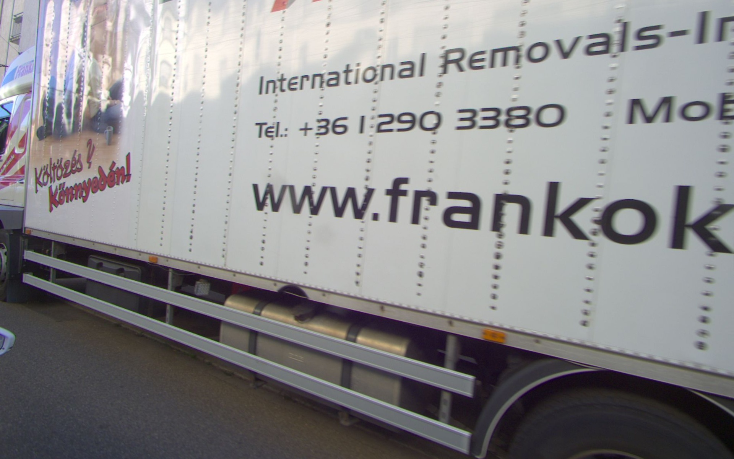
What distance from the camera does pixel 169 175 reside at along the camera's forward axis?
317cm

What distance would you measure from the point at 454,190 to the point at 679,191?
3.11ft

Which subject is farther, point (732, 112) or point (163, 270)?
point (163, 270)

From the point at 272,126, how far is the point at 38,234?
3.70 m

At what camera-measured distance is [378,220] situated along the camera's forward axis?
224 centimetres

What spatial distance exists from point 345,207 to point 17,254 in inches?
204

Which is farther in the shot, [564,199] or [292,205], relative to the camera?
[292,205]

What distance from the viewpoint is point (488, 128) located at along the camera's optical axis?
1.91 m

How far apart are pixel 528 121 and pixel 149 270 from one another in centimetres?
341

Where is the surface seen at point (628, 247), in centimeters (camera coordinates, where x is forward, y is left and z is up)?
(162, -112, -3)

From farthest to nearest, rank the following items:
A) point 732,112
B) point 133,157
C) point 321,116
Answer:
1. point 133,157
2. point 321,116
3. point 732,112

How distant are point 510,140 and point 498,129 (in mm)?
83

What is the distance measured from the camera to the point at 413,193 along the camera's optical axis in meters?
2.12

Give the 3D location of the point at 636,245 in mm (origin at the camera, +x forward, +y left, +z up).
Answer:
(1579, -1120, -23)

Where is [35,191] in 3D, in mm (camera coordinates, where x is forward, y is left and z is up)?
(4449, 3928, 548)

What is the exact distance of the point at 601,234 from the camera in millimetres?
1652

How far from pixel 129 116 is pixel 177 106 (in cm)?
74

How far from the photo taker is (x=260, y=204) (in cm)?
269

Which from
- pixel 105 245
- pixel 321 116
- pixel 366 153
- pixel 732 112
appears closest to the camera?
pixel 732 112

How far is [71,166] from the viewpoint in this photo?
4049 mm

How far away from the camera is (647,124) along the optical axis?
1590 mm

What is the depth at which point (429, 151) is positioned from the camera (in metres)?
2.08

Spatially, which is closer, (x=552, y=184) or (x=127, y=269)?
(x=552, y=184)
